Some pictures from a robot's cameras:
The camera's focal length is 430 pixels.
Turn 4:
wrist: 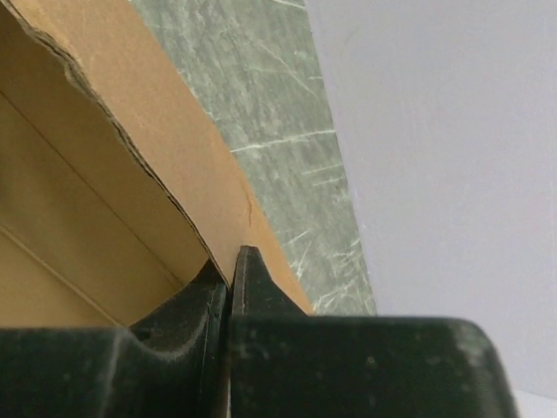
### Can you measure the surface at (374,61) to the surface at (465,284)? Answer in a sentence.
They're about 0.304 m apart.

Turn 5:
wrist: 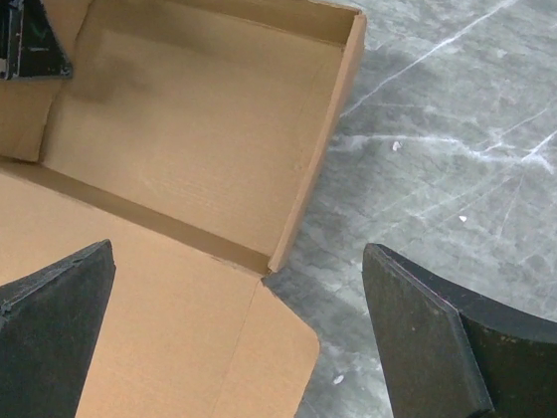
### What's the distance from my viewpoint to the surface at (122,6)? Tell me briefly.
About 0.379 m from the camera.

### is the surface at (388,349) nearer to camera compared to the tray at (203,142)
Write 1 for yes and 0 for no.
1

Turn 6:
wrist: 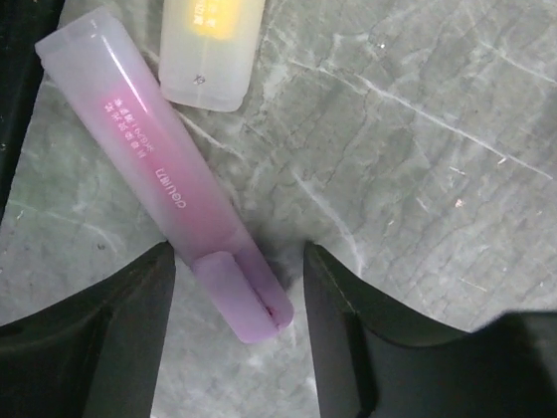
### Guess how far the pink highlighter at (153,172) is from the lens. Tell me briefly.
Somewhere near 0.120 m.

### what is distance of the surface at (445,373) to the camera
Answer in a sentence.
The camera is 0.046 m from the surface at (445,373).

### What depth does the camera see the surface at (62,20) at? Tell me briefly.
Somewhere near 0.109 m.

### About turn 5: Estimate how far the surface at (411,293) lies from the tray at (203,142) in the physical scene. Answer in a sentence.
It comes to 0.295 m.

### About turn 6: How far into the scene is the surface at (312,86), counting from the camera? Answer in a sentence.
It's roughly 0.121 m from the lens.

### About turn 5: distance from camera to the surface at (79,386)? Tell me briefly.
Around 0.118 m.

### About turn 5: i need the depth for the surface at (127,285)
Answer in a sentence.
Its depth is about 0.305 m.

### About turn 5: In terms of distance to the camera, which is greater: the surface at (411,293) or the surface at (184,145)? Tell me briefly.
The surface at (184,145), I'd say.

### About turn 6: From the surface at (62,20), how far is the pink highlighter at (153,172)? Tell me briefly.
~0.047 m

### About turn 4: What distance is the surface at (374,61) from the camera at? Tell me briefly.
Looks like 0.493 m.

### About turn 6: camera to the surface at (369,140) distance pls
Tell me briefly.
About 0.130 m.

